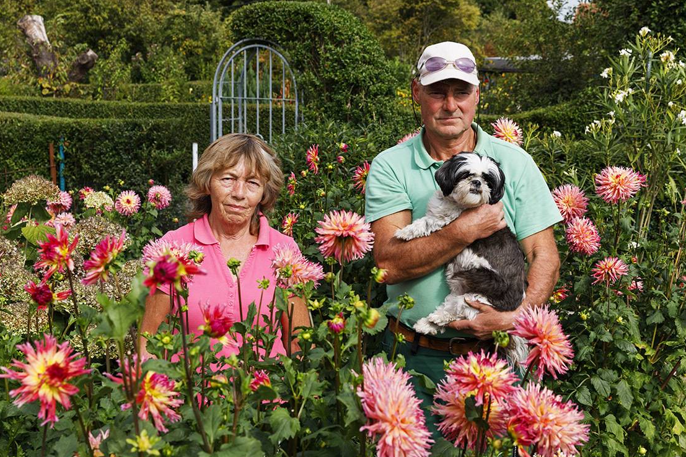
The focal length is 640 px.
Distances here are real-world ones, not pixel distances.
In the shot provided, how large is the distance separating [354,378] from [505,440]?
10.2 inches

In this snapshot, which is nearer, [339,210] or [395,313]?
[395,313]

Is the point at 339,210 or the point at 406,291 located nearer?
the point at 406,291

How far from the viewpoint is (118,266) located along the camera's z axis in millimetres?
981

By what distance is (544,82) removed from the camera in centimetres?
1458

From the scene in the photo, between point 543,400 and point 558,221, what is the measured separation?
1.31m

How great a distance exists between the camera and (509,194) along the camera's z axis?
225cm

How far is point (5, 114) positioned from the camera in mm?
10643

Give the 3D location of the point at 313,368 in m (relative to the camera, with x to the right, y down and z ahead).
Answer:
(-0.06, 0.27, 1.23)

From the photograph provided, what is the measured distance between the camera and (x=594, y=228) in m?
2.63

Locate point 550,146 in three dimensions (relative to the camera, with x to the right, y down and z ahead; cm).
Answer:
(116, -46, 355)

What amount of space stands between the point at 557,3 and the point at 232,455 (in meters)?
15.5

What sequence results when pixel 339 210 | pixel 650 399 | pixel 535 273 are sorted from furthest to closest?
pixel 339 210
pixel 650 399
pixel 535 273

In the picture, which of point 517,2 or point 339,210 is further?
point 517,2

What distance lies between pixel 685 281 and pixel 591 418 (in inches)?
33.4

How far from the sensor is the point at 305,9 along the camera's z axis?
26.4 feet

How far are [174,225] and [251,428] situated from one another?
6990 millimetres

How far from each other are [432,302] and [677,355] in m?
1.38

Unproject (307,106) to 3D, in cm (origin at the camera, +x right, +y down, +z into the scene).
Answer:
(-44, -154, 804)

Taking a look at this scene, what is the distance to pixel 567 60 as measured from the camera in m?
14.1

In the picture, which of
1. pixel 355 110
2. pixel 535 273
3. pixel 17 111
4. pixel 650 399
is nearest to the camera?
pixel 535 273

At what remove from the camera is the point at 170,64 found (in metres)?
22.0

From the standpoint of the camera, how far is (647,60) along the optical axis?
3781mm
